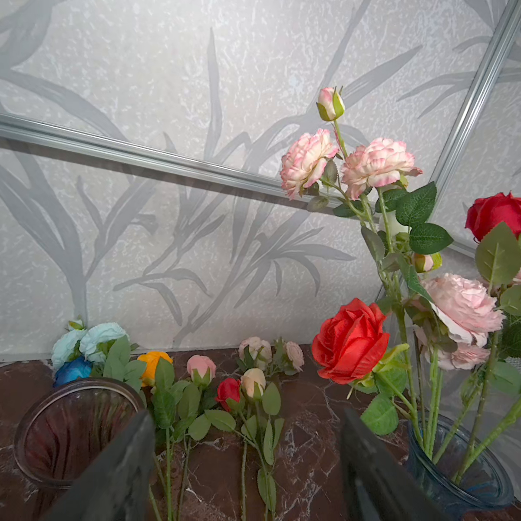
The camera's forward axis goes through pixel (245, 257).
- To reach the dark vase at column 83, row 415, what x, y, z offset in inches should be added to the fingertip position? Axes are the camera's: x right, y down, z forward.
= (-6.1, 3.5, 7.4)
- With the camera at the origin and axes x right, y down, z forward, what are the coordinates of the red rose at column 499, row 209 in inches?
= (9.9, -1.8, 11.4)
